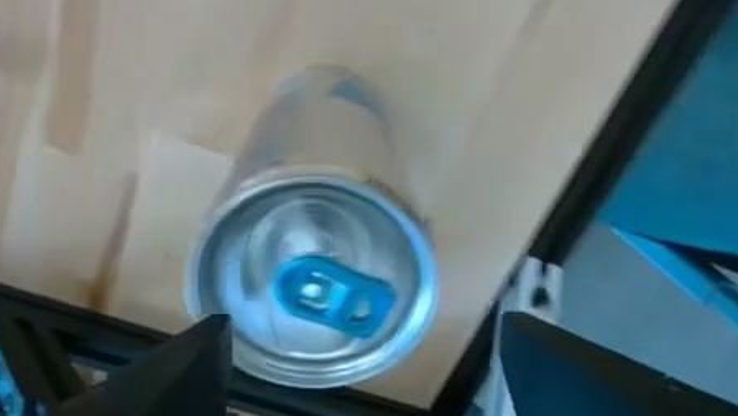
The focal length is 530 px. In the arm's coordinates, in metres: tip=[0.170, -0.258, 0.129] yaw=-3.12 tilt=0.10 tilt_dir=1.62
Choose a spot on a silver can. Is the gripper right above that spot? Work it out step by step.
Silver can: pixel (314, 280)
Spot straight below the gripper: (370, 332)
Gap right in the picture: about -0.012 m
Gap up in the picture: about 0.013 m
Picture right, in the arm's axes = (cos(yaw), sin(yaw)) = (cos(-3.12), sin(-3.12)) = (-1.000, -0.022)
Picture up, in the arm's axes = (-sin(yaw), cos(yaw)) = (0.022, -1.000)
Move = gap right * picture right + gap up * picture up = -0.012 * (-1.000, -0.022) + 0.013 * (0.022, -1.000) = (0.012, -0.013) m
Target = tip + move = (0.170, -0.258) + (0.012, -0.013) = (0.182, -0.271) m
Distance to move = sqrt(0.012^2 + (-0.013)^2) = 0.018 m
Lined up (within 0.02 m)? 0.018 < 0.02, so yes
